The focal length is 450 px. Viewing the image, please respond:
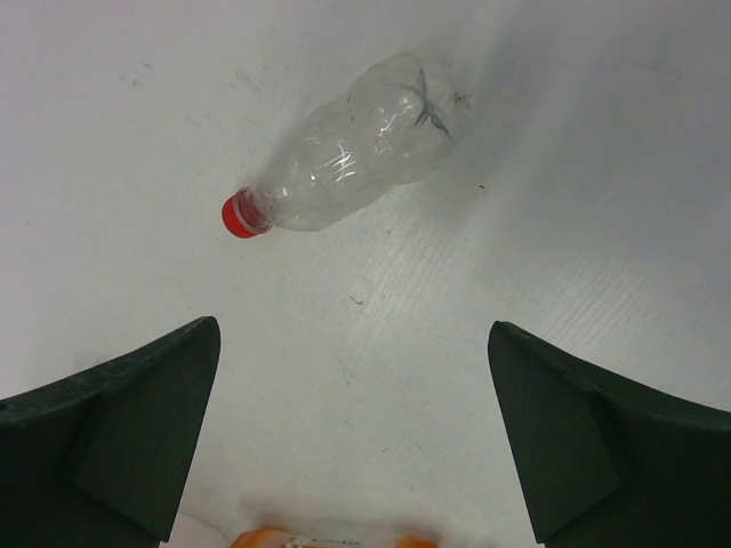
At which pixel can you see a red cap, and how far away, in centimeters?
(240, 215), 28.6 centimeters

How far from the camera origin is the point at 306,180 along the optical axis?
0.236 meters

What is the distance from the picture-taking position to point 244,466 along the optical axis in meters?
0.390

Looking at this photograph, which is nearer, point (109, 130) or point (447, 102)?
point (447, 102)

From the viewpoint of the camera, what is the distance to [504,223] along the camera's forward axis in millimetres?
263

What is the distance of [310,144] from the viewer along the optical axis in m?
0.228

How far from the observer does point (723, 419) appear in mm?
70

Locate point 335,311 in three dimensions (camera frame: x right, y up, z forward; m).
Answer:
(-0.020, -0.027, 0.318)

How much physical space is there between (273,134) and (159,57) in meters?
0.101

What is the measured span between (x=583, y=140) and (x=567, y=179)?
2.1 cm

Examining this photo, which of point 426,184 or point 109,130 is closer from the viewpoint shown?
point 426,184

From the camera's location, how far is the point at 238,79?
0.294m

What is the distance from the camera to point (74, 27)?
1.068 ft

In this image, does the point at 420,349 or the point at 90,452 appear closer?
the point at 90,452

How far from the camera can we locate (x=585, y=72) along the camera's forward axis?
230mm

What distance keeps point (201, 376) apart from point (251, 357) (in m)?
0.228

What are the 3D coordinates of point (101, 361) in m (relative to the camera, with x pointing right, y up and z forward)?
(-0.244, -0.083, 0.415)

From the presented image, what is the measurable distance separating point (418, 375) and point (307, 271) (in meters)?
0.105
